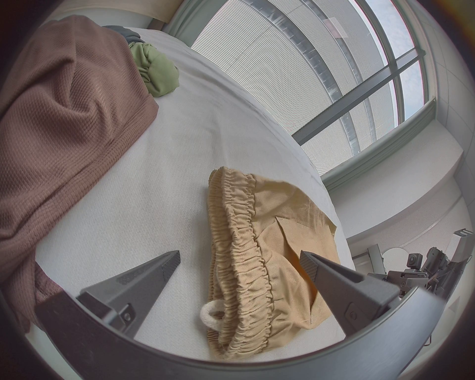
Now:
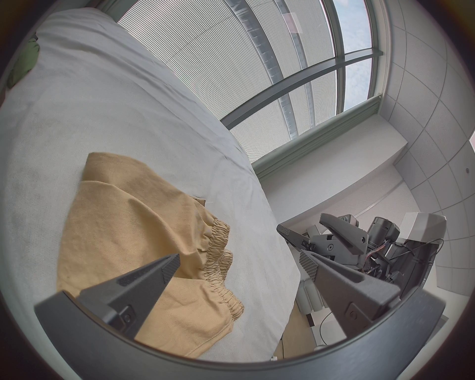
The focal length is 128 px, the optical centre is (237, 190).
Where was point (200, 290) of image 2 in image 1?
hidden
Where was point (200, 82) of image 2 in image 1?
[272, 105]
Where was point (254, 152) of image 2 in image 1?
[320, 166]
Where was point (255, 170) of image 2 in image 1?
[324, 185]
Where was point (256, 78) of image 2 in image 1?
[320, 97]
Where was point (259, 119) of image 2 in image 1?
[326, 136]
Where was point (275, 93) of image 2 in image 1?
[338, 112]
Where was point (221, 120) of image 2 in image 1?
[291, 138]
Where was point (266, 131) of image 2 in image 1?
[332, 146]
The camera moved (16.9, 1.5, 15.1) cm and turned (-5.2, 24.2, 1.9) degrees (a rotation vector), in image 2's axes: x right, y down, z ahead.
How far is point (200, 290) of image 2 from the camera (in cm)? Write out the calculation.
Match in image 1: hidden, so can't triangulate
Depth: about 13.6 cm
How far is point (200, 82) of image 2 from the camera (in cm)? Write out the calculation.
Match in image 1: (272, 105)
Lens distortion: too large to triangulate
Depth: about 87.4 cm
